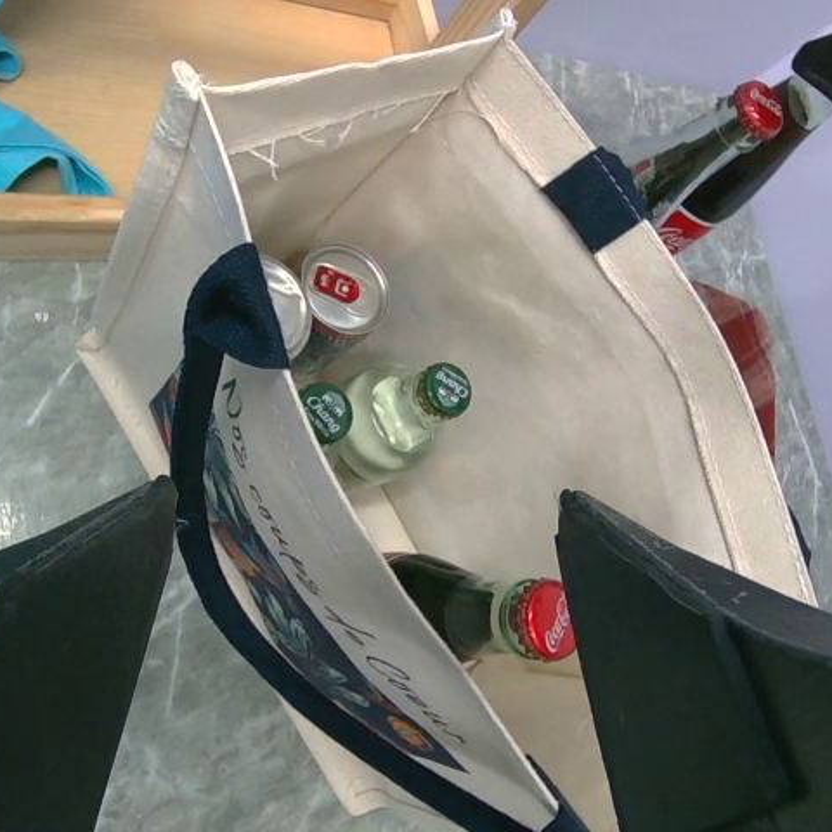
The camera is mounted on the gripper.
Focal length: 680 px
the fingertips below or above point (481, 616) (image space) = Above
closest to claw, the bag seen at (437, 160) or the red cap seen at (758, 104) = The bag
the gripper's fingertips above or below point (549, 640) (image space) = Above
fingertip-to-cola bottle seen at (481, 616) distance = 12.6 cm
